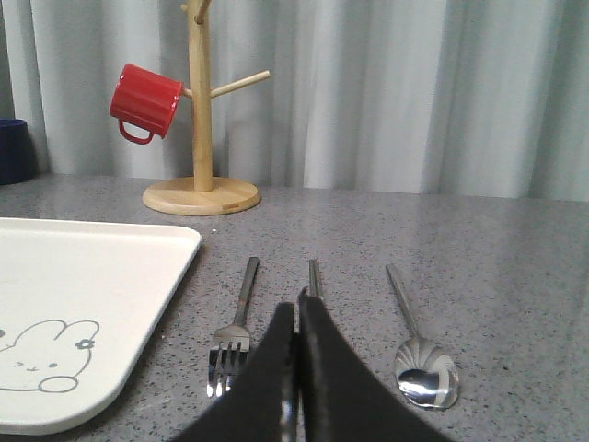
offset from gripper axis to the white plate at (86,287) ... 165 mm left, 112 mm down
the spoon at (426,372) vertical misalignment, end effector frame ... 117 mm down
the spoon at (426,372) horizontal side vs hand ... right
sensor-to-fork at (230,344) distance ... 277 mm
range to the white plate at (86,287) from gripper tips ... 293 mm
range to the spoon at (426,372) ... 275 mm
